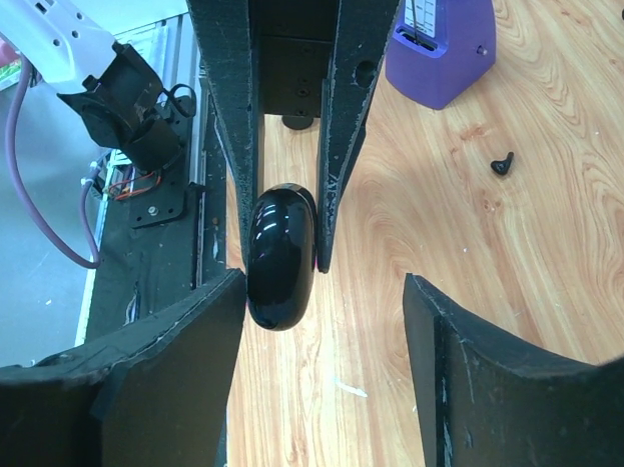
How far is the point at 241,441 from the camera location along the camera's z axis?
1.200 ft

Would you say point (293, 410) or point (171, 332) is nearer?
point (171, 332)

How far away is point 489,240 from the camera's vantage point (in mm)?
387

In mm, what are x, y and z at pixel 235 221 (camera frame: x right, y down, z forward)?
(-83, -13, 484)

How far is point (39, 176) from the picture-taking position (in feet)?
2.004

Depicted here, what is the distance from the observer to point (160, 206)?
511mm

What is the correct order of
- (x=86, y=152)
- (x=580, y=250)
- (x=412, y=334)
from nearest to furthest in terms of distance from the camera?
(x=412, y=334) → (x=580, y=250) → (x=86, y=152)

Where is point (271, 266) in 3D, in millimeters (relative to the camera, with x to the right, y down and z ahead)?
(-13, 11, 145)

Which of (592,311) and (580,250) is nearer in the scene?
(592,311)

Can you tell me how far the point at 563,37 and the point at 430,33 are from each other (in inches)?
7.08

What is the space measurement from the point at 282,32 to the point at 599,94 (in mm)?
416

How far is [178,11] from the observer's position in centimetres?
71.6

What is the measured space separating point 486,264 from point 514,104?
0.195m

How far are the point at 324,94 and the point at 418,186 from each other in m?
0.287

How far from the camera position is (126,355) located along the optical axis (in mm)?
80

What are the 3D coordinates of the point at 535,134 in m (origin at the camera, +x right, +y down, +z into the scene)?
(0.231, -0.102, 0.426)

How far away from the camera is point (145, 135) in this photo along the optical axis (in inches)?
19.25

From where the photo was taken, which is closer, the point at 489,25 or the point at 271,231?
the point at 271,231

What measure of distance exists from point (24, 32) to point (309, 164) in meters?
0.282

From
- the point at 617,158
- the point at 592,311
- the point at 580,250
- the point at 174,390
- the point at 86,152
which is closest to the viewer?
the point at 174,390

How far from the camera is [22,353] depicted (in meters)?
0.472

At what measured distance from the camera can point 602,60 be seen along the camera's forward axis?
0.446 m

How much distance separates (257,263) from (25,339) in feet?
1.491
